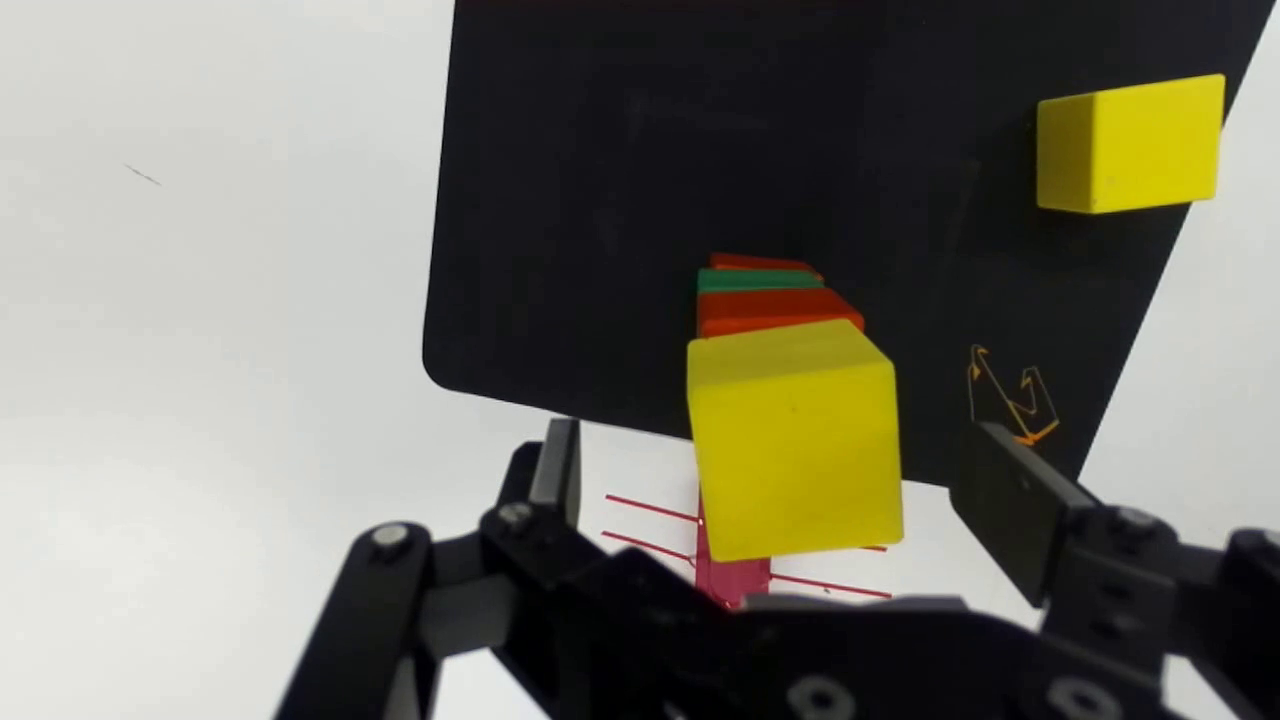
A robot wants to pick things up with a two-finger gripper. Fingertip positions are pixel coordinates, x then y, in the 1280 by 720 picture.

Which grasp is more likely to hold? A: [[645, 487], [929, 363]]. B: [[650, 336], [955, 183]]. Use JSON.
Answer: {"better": "A", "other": "slips"}

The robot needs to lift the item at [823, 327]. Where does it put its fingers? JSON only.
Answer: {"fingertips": [[658, 432], [911, 407]]}

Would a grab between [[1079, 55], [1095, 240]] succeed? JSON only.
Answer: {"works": true}

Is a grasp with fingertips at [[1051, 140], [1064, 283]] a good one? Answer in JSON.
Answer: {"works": false, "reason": "finger_hits_object"}

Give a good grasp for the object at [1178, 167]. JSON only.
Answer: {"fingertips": [[1106, 234], [1114, 54]]}

